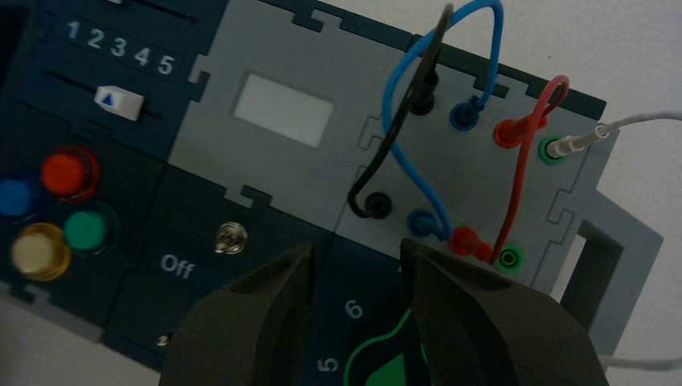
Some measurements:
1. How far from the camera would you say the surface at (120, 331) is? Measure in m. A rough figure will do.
The depth is 0.19 metres.
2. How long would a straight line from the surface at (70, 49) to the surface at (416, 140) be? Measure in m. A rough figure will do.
Best guess: 0.20 metres.
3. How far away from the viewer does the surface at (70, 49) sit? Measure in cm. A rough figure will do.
The surface at (70, 49) sits about 19 centimetres away.
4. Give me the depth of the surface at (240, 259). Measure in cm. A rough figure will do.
Maybe 18 centimetres.
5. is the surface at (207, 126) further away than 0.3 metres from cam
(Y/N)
N
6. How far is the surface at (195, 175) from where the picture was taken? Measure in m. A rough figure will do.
Depth: 0.18 metres.
